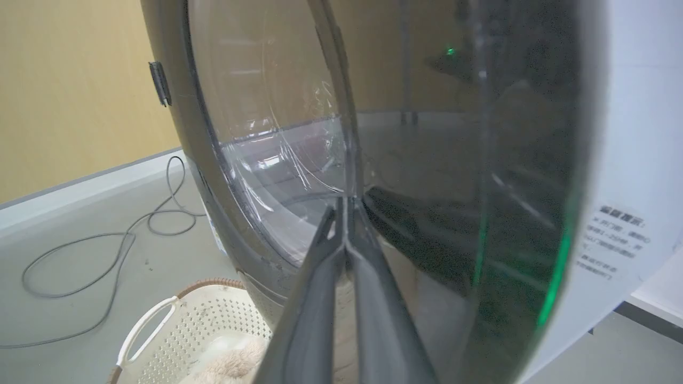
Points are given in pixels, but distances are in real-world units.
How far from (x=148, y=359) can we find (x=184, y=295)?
4.13 inches

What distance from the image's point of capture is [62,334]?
528mm

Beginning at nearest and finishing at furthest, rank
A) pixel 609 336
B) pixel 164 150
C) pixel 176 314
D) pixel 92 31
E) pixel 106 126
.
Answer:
pixel 176 314 → pixel 609 336 → pixel 92 31 → pixel 106 126 → pixel 164 150

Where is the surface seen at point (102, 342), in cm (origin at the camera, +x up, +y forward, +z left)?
(-32.2, 52.4, 50.7)

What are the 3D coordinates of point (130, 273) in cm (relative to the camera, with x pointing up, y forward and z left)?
(-21.7, 66.7, 55.3)

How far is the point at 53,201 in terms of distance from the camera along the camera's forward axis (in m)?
0.821

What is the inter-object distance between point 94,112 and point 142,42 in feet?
0.912

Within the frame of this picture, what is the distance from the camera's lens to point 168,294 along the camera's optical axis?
0.626 metres

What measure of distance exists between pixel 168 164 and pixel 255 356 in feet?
3.000

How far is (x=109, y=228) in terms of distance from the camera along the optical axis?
792 mm

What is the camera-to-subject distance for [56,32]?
2.187 ft

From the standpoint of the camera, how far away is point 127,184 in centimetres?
97.0

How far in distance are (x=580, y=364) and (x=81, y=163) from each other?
4.901 ft

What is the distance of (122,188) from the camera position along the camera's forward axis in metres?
0.956

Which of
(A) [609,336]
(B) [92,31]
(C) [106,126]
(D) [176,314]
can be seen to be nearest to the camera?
(D) [176,314]

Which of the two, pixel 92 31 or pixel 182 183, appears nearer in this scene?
pixel 92 31

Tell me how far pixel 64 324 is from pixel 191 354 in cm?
34.0

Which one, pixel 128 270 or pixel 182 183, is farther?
pixel 182 183

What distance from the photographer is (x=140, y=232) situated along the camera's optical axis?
784 millimetres

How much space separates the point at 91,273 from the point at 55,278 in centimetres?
8.7

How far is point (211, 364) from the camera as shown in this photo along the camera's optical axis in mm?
400

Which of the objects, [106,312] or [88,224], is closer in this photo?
[106,312]

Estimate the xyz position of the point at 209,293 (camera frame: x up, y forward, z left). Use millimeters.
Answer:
(-193, 487, 248)
